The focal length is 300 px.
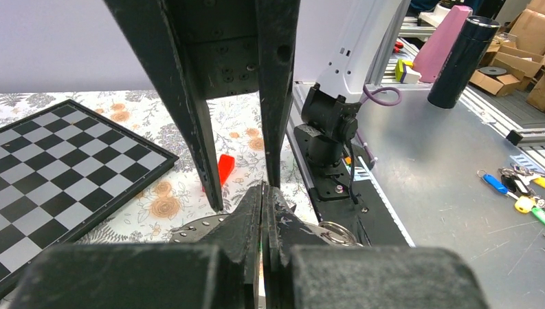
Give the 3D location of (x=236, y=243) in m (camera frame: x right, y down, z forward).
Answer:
(-0.009, 0.023, 0.077)

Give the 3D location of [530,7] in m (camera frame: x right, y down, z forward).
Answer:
(2.541, -1.450, 2.922)

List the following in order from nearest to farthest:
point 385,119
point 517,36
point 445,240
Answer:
1. point 445,240
2. point 385,119
3. point 517,36

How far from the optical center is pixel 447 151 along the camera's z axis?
0.63 metres

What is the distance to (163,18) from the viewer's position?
0.12m

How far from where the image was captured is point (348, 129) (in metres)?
0.45

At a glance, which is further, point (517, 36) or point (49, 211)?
point (517, 36)

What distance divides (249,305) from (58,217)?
45.9 cm

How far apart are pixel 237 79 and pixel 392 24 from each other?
686 millimetres

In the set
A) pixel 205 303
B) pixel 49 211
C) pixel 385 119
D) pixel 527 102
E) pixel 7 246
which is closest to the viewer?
pixel 205 303

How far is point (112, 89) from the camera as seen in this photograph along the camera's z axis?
73.0 cm

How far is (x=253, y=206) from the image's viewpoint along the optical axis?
0.11 meters

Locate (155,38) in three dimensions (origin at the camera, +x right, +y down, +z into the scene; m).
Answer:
(-0.050, -0.049, 0.125)

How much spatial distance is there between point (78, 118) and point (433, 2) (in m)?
1.44

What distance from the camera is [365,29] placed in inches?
15.96

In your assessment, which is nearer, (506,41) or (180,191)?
(180,191)

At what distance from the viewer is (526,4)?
341.0cm

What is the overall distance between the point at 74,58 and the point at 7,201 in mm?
384

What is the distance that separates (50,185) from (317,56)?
646 millimetres

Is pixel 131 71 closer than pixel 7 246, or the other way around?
pixel 7 246

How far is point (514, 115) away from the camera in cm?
247.3

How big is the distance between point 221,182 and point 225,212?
0.181 ft

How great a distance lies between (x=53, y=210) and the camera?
415 mm
